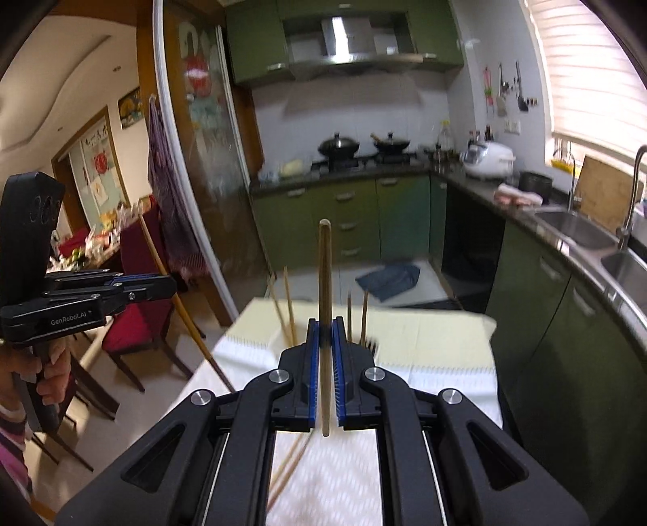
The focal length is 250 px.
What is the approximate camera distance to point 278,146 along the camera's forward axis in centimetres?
196.5

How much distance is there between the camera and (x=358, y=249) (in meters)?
1.876

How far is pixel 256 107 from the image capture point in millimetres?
1787

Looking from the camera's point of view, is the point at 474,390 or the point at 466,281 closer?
the point at 474,390

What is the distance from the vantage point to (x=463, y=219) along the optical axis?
1.174m

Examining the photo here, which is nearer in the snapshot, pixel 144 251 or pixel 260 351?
pixel 260 351

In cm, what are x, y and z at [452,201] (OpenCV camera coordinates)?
(76.1, -38.4, 127.2)

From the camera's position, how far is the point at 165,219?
1.126m

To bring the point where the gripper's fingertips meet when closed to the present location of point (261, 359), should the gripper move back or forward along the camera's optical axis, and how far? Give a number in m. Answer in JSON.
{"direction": "forward", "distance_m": 0.362}

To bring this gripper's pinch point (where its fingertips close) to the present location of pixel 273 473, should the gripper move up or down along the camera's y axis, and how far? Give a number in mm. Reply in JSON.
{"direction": "down", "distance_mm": 277}

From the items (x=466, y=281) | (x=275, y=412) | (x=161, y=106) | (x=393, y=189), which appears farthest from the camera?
(x=393, y=189)

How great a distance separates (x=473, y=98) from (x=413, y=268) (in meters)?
1.460

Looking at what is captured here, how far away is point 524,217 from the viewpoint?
684 millimetres

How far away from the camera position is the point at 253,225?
5.734ft

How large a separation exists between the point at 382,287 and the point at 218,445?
5.833 ft

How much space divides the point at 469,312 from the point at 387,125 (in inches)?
63.81

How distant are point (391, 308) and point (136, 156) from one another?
2.950m

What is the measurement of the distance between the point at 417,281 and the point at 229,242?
1.331 meters

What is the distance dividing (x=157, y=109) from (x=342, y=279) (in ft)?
5.642

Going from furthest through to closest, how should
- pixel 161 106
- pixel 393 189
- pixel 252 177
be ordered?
1. pixel 252 177
2. pixel 393 189
3. pixel 161 106

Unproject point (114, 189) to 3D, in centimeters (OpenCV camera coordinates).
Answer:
(-257.6, -96.4, 219.4)

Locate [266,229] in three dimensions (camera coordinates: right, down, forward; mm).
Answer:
(-408, -285, 1818)

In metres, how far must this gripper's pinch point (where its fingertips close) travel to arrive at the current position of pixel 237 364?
0.432

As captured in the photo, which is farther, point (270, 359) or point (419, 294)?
point (419, 294)

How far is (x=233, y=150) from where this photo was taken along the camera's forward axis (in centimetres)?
146.4

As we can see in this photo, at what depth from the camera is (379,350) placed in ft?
1.521

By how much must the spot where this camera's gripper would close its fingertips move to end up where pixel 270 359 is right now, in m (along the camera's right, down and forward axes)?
(-0.108, 0.155, 0.360)
